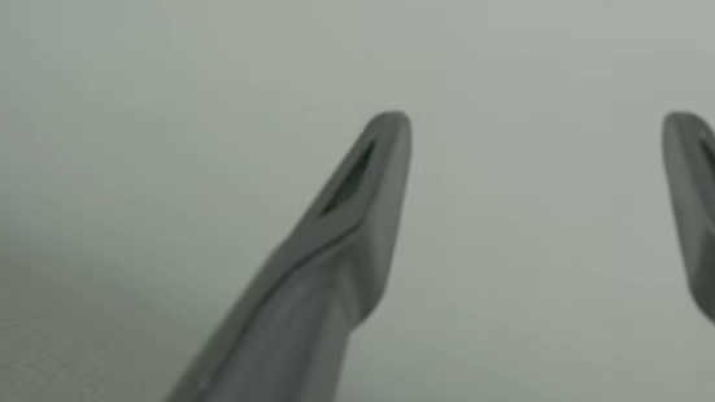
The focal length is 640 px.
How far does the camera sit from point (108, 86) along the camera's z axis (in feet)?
2.263

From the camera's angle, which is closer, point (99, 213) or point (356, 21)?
point (356, 21)

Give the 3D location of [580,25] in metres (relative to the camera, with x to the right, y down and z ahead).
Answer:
(0.187, -0.149, 0.512)

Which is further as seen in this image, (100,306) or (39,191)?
(39,191)

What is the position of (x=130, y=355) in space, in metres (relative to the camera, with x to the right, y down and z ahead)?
(-0.147, 0.101, 0.500)

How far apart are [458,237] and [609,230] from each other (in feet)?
0.459

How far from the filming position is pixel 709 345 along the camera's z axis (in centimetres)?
55.0

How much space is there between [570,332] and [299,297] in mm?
562

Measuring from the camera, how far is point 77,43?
690 mm

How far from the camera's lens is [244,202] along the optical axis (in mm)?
671

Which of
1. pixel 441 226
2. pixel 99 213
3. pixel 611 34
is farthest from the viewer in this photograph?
pixel 99 213

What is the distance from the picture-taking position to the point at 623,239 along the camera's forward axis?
1.807 ft

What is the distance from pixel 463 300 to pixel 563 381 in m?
0.123

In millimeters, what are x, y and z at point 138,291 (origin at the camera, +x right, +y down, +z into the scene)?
(-212, 86, 734)

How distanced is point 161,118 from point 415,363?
0.343m

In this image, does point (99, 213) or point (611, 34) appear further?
point (99, 213)

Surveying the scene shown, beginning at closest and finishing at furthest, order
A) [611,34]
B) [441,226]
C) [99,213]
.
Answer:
[611,34] → [441,226] → [99,213]

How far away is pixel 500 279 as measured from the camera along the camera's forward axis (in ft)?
1.975

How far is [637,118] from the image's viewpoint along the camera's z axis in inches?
20.33

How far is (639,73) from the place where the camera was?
1.658 feet

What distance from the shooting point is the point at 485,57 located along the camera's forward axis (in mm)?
549

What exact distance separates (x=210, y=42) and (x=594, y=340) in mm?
457

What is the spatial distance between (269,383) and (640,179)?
525 mm
